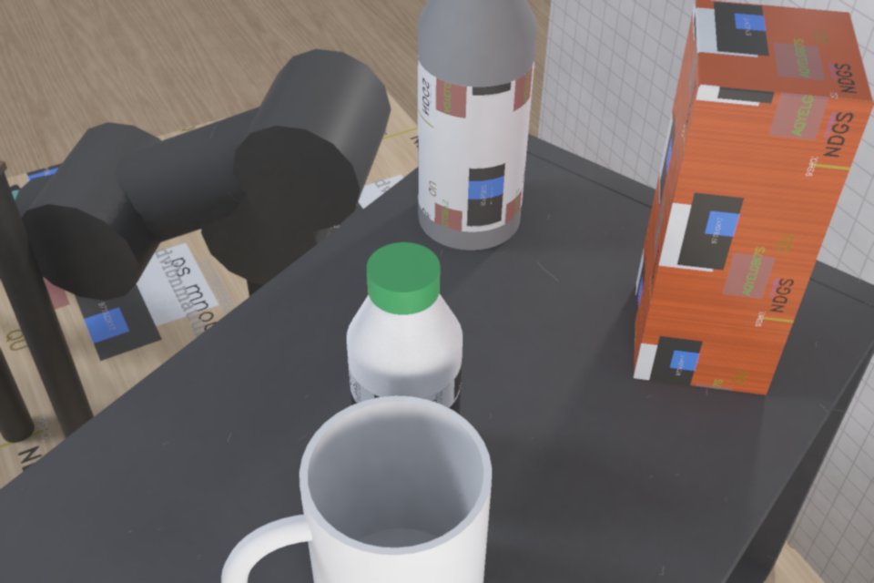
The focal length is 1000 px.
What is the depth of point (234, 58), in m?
2.479
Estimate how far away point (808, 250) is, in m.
0.466
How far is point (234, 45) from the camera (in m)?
2.525
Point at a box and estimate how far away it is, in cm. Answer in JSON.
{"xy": [746, 189], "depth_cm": 44.8}
